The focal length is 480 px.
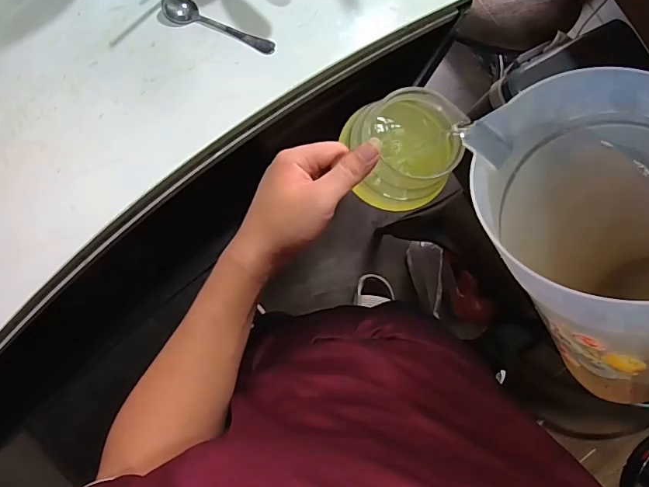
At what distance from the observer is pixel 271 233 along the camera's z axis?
0.35m

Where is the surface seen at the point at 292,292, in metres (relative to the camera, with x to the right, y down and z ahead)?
(-0.095, 0.146, 1.430)

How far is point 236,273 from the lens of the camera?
0.34m

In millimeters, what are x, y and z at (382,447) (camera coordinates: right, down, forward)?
(31, 111, 244)

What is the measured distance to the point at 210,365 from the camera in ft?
1.10

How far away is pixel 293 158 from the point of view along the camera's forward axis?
360 millimetres

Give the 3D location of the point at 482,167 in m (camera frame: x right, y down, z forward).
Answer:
(0.092, -0.047, 0.271)

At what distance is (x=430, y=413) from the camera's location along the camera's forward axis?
29.1 cm

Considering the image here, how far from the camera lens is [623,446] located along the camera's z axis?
65.8 cm

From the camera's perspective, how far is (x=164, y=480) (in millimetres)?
224

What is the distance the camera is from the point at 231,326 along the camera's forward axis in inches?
13.67

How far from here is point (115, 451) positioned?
0.33m
